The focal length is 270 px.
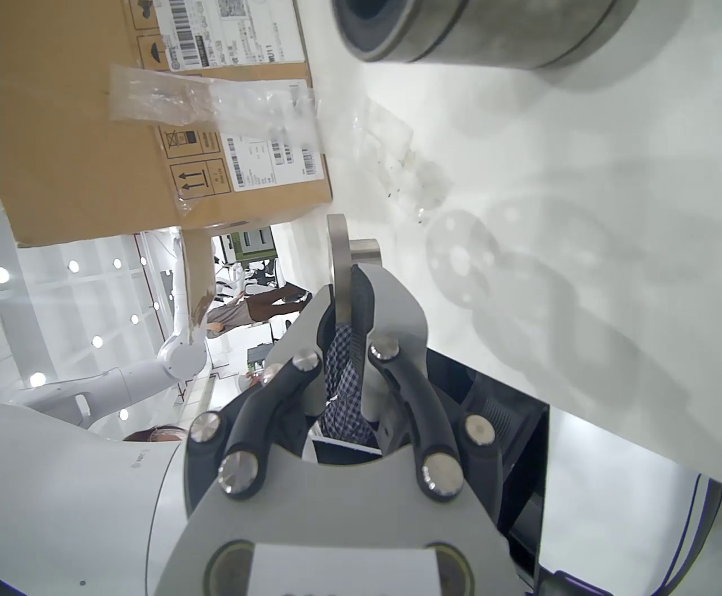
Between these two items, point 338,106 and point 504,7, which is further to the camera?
point 338,106

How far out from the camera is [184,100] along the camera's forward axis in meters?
0.23

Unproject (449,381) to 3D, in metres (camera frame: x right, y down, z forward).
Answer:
(0.236, 0.234, 0.649)

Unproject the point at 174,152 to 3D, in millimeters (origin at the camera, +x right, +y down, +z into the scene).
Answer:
(-165, -124, 240)

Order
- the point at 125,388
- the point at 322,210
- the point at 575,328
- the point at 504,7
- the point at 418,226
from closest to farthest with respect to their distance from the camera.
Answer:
the point at 504,7 < the point at 575,328 < the point at 418,226 < the point at 322,210 < the point at 125,388

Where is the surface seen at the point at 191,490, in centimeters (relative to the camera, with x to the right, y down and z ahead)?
(-3.7, 4.7, 5.8)

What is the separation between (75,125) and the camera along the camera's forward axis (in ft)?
0.60

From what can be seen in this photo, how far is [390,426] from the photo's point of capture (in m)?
0.08

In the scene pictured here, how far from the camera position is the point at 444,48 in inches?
2.37

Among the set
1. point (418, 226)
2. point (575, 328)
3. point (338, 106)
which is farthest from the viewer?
point (338, 106)

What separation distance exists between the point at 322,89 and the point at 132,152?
181 millimetres

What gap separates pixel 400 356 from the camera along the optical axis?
0.08 metres

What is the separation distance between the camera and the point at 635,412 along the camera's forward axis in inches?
3.34

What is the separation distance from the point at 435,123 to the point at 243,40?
237mm

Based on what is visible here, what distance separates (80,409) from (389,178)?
2.514 feet

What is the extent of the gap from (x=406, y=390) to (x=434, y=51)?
8.6 cm

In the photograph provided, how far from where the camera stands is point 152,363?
63.9 cm

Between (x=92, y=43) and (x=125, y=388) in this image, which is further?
(x=125, y=388)

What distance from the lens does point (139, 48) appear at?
8.48 inches

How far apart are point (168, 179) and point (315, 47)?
0.19m

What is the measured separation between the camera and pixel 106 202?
0.20 metres

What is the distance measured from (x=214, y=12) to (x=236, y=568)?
374 mm

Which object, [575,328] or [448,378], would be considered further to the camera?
[448,378]
